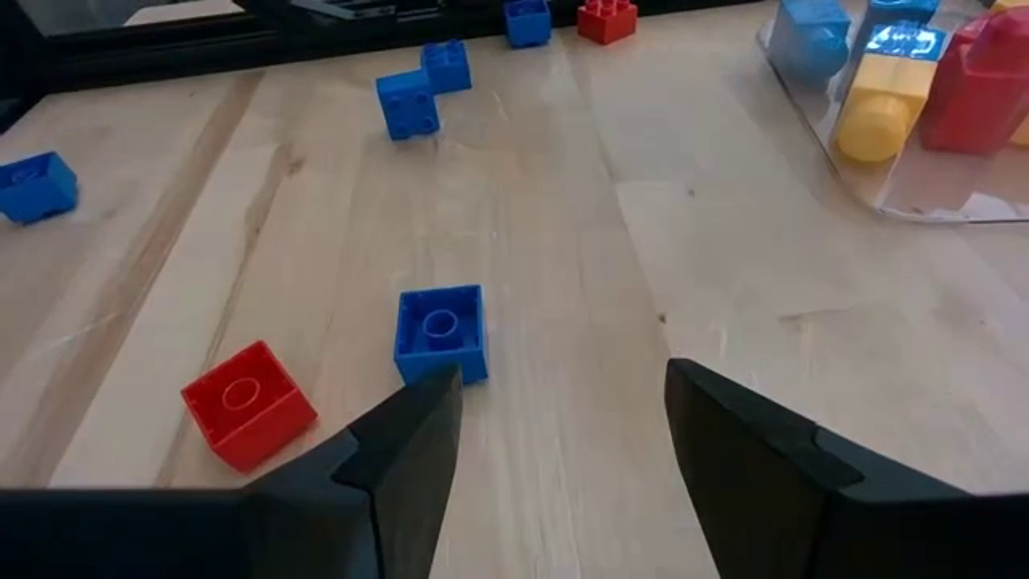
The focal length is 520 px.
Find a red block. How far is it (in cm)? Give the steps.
Pixel: (251, 410)
Edge pixels: (218, 367), (278, 449)
Apparent span = sqrt((278 - 218)^2 + (449 - 367)^2) = 102 px
Actual span ≈ 3.6 cm
Depth = focal length * actual span / apparent span = 520 * 3.6 / 102 = 18.4 cm
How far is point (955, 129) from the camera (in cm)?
25.9
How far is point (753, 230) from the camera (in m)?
0.24
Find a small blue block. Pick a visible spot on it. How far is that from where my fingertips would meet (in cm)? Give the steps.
Where the fingertips would meet: pixel (567, 380), depth ≈ 10.9 cm
Small blue block: pixel (37, 179), depth ≈ 29.0 cm
Forward = object depth - fingertip depth = 29.0 - 10.9 = 18.1 cm
Right of the fingertips ≈ -28.0 cm
Down from the fingertips ≈ -8.2 cm
Distance = sqrt(forward^2 + right^2 + down^2) = sqrt(18.1^2 + (-28.0)^2 + (-8.2)^2) = 34.3 cm
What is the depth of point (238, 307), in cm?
24.0
